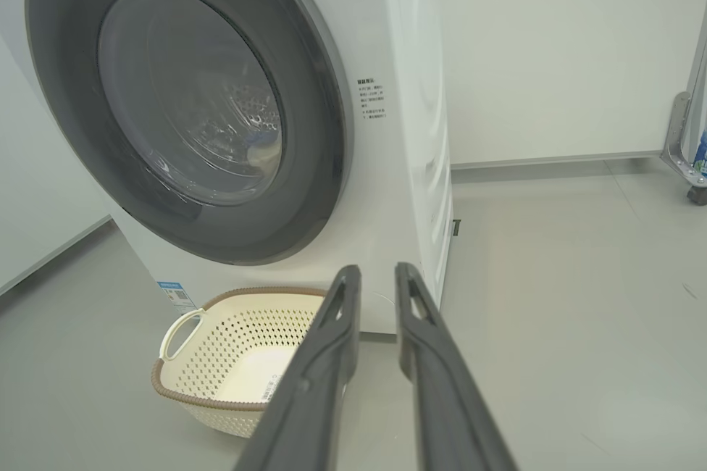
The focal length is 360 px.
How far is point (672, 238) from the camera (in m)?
0.772
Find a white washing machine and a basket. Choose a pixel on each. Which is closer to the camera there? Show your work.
White washing machine: at (237, 83), depth ≈ 52.4 cm
Basket: at (218, 375), depth ≈ 64.9 cm
Compare the depths: 52.4 < 64.9
Closer: white washing machine
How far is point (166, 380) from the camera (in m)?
0.543
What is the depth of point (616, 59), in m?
0.876
